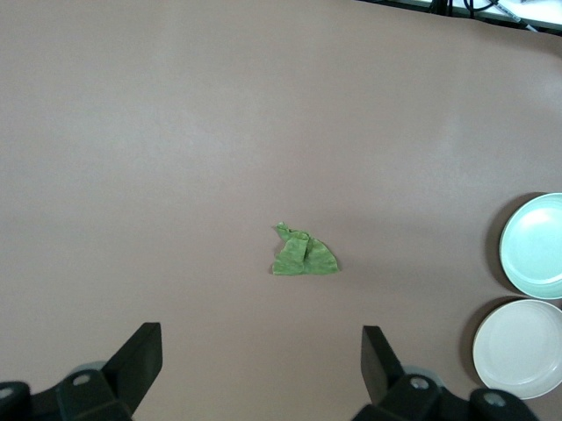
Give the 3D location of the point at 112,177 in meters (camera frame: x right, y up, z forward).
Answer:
(-0.303, 0.065, 0.600)

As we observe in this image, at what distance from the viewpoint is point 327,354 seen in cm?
64.8

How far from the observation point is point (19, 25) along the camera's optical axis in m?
0.570

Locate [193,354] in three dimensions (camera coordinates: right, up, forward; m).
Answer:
(-0.170, -0.265, 0.639)

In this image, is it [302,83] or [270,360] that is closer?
[302,83]

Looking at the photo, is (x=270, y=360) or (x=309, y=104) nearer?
(x=309, y=104)

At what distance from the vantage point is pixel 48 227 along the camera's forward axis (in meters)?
0.605

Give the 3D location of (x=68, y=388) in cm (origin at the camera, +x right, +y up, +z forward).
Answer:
(-6.4, -5.2, 10.1)

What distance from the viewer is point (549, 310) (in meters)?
0.638

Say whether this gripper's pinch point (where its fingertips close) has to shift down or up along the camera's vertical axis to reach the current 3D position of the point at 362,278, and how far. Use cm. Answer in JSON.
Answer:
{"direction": "down", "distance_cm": 5.8}

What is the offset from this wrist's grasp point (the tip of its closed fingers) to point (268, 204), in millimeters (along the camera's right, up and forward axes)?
(-18, 79, 451)

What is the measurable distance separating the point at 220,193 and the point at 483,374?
602 mm

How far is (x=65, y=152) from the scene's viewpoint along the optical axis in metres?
0.593

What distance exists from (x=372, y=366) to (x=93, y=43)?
0.671 meters

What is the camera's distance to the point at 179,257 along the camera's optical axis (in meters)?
0.619

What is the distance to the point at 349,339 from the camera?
646 mm

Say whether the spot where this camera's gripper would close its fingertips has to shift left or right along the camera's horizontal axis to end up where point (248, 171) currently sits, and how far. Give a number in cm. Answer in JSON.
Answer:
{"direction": "left", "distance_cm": 5.3}

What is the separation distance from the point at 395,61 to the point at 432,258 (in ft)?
1.194

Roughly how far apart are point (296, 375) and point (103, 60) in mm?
669

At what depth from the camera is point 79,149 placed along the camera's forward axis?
0.593 metres

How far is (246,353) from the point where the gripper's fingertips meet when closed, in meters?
0.522

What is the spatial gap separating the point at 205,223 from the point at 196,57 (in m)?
0.289

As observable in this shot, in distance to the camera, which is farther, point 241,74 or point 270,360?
point 270,360

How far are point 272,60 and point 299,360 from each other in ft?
1.818

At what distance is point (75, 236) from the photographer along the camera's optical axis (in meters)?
0.608
